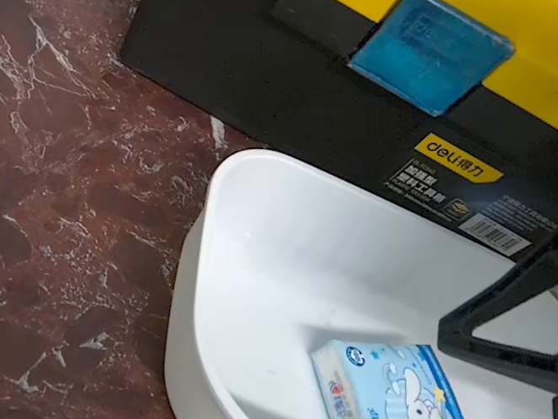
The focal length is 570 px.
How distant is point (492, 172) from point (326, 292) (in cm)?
13.3

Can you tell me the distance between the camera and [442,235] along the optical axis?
14.96 inches

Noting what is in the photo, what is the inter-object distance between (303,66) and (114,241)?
16.6 centimetres

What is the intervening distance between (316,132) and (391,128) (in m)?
0.048

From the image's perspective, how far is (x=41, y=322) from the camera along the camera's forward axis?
11.15 inches

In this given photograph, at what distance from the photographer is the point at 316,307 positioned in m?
0.395

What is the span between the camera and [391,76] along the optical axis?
0.378 m

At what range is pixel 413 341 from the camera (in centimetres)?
42.6

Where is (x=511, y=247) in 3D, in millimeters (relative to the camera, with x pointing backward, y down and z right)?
(-485, 22, 153)

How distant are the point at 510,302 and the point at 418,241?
3.75 inches

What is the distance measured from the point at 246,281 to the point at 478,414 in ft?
0.523

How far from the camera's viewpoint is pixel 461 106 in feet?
1.279

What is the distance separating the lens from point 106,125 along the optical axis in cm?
37.8

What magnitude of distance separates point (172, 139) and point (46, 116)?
9.3 cm

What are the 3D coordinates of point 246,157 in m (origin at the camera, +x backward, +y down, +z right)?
(-0.331, -0.028, -0.021)

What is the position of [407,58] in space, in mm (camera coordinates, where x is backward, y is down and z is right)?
(-369, -84, 69)

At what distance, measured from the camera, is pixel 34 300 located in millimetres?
286

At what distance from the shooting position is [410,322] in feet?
1.393
